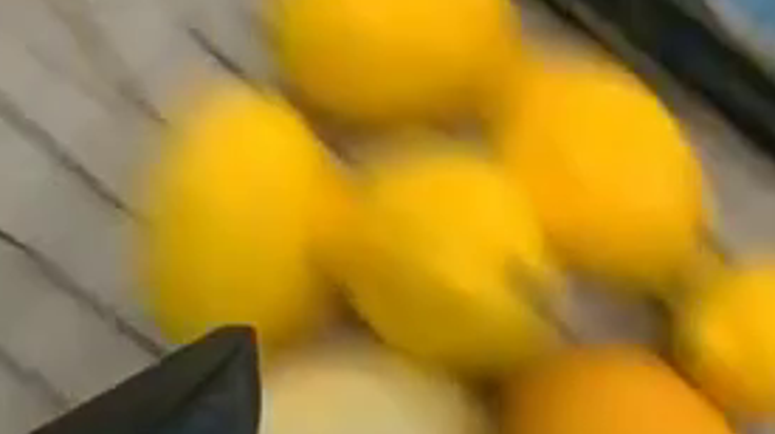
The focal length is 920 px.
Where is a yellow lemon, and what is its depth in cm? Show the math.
Position in the image: (390, 7)
Opposite edges: (275, 38), (513, 9)
Size in pixels = sqrt((513 - 275)^2 + (38 - 9)^2) = 240 px
Physical size ≈ 6.2 cm
Distance from the camera = focal length * physical size / size in pixels = 920 * 6.2 / 240 = 23.8 cm
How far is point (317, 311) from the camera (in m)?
0.224
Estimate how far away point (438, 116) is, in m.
0.241
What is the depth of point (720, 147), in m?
0.285
